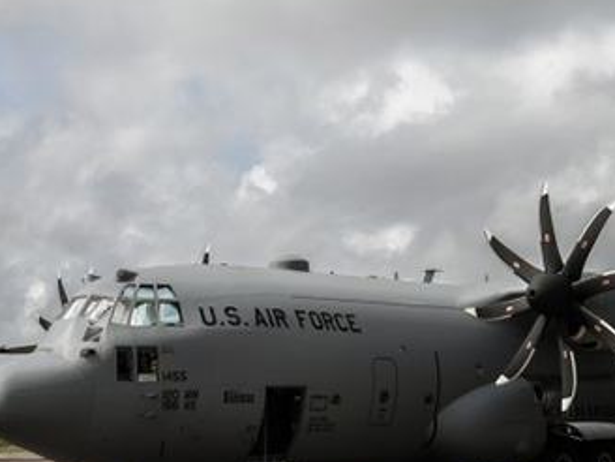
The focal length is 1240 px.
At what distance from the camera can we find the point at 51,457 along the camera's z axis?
742 inches

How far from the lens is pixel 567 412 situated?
24.8 meters

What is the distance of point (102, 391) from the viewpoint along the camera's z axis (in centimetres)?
1867

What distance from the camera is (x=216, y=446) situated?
20.2 metres

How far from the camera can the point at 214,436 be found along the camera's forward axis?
20.1 metres

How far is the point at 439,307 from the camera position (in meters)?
24.5

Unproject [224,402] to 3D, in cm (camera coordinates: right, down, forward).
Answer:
(-136, 281, 2005)

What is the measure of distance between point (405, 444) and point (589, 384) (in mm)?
4797

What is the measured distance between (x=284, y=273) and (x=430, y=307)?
340cm

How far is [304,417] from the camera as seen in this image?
2131 centimetres

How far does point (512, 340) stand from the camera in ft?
83.6

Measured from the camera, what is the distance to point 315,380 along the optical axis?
21404 mm

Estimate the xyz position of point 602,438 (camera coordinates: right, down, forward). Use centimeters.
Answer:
(587, 415, 2482)

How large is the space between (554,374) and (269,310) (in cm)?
699

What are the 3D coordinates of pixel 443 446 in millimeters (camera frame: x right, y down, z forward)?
(2583, 4099, 23541)

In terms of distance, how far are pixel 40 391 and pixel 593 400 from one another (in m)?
12.5
